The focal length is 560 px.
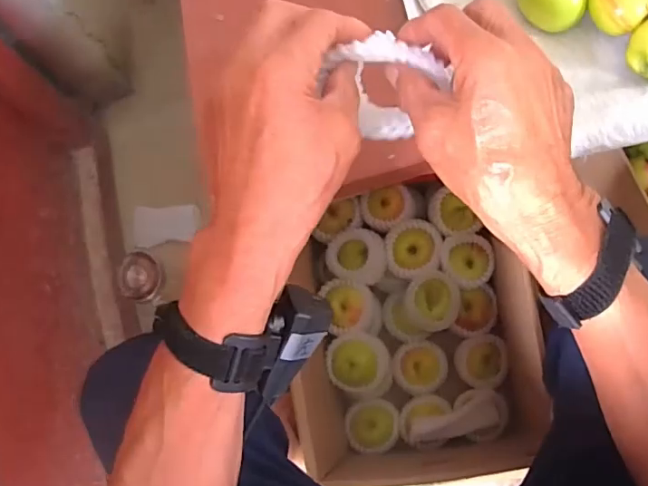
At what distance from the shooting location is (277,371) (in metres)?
0.344

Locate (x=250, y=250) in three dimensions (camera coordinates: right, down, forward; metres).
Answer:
(-0.037, 0.004, 0.279)

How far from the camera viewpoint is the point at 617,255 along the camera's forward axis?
257 mm

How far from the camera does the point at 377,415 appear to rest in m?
0.743

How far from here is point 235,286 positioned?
28.1cm

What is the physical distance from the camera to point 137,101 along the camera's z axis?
3.443 feet

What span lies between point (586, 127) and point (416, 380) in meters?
0.452

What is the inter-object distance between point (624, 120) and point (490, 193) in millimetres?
245

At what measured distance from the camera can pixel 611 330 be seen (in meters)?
0.260

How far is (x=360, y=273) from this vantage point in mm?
751

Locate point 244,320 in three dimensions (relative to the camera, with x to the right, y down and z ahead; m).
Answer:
(-0.042, 0.040, 0.287)

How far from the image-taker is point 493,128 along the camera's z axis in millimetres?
259

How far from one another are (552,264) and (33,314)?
64.1 centimetres

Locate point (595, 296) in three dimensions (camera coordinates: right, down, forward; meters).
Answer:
(0.136, 0.028, 0.257)

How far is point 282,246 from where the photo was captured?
11.09 inches
